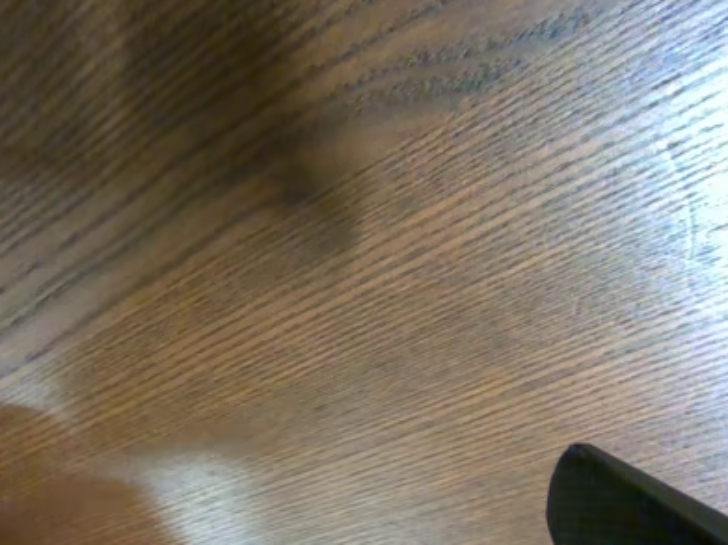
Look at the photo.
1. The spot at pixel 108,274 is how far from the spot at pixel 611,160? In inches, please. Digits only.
4.5
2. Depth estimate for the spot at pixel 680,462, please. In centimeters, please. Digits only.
17.1
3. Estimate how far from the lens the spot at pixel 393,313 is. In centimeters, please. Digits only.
14.8
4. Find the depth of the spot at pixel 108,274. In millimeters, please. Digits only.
143
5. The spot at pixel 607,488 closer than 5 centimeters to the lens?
no
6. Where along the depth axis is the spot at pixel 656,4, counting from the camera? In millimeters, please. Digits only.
111
